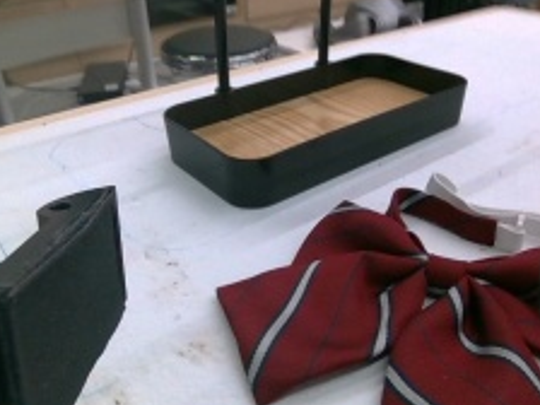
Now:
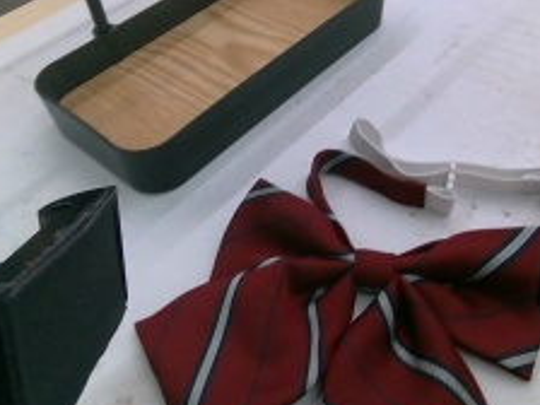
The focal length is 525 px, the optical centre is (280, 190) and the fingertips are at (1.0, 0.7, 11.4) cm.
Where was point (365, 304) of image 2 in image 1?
[436, 297]
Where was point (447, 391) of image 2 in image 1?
[518, 372]
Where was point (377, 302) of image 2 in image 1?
[447, 294]
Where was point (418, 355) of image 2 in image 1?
[485, 344]
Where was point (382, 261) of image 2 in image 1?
[453, 264]
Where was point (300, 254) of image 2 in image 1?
[376, 251]
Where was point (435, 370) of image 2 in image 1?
[506, 353]
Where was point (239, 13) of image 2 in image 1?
[335, 100]
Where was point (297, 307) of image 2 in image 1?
[370, 293]
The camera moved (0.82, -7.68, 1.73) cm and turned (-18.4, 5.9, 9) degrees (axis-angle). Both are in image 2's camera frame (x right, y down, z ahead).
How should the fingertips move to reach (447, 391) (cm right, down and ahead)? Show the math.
In image 1: (518, 372)
Lens distortion: small
With the camera's turn undone = (518, 372) rotated by (18.4, -5.9, -9) degrees = (457, 162)
Shift in y = 162 − 391 = -229 px
Pixels from centre = 162 − 190 = -28 px
Depth = (focal length × move down − pixels from centre × move ahead) / shift = (525 × (-7.68) − (-28) × 1.73) / (-229) = (-4032 − (-48.44)) / (-229) = -3983.56 / (-229) = 17.4 cm
Right of the camera = (x − centre x) × depth / focal length = (447 − 280) × 17.4 / 525 = 5.5 cm
Down from the camera = (y − centre y) × depth / focal length = (391 − 190) × 17.4 / 525 = 6.7 cm
Offset = (right, down, depth) − fingertips = (5.5, 6.7, 17.4) − (1.0, 0.7, 11.4) = (4.5, 6.0, 6.0) cm
Between the fingers? no
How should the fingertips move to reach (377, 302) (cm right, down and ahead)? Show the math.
In image 1: (447, 294)
Lens distortion: small
With the camera's turn undone = (447, 294) rotated by (18.4, -5.9, -9) degrees = (389, 101)
Shift in y = 101 − 302 = -201 px
Pixels from centre = 101 − 190 = -89 px
Depth = (focal length × move down − pixels from centre × move ahead) / shift = (525 × (-7.68) − (-89) × 1.73) / (-201) = (-4032 − (-153.97)) / (-201) = -3878.03 / (-201) = 19.3 cm
Right of the camera = (x − centre x) × depth / focal length = (377 − 280) × 19.3 / 525 = 3.6 cm
Down from the camera = (y − centre y) × depth / focal length = (302 − 190) × 19.3 / 525 = 4.1 cm
Offset = (right, down, depth) − fingertips = (3.6, 4.1, 19.3) − (1.0, 0.7, 11.4) = (2.6, 3.4, 7.9) cm
Between the fingers? no
